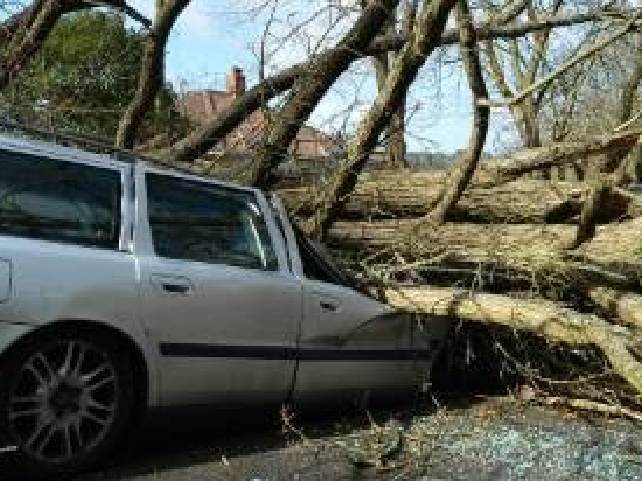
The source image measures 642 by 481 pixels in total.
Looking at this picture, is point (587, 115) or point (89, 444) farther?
point (587, 115)

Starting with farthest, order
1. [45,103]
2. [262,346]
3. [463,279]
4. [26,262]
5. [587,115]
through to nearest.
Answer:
[587,115] > [45,103] > [463,279] > [262,346] > [26,262]

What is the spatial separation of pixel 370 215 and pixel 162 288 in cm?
298

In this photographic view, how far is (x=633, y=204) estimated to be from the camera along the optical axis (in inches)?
281

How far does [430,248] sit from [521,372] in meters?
1.02

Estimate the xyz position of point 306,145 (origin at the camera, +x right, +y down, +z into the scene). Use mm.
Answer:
(-99, -740, 8723)

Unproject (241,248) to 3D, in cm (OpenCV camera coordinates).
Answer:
(-41, 4, 594)

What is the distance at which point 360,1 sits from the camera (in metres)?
11.0

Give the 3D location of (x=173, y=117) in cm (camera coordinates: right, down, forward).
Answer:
(-141, -119, 1094)

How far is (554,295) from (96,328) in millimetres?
2820

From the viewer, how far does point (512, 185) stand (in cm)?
778

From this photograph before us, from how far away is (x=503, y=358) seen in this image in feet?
23.6

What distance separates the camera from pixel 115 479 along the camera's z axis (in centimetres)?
517

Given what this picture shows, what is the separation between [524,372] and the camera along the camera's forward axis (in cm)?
685

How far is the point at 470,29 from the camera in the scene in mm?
7137

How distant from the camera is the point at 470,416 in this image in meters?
6.57

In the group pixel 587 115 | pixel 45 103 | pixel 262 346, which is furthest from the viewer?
pixel 587 115

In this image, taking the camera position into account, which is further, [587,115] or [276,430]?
[587,115]

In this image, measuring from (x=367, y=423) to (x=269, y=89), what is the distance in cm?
364

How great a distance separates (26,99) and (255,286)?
4384 millimetres

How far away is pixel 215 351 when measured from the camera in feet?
18.5

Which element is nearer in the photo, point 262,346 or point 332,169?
point 262,346

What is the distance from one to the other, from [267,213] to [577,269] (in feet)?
6.04
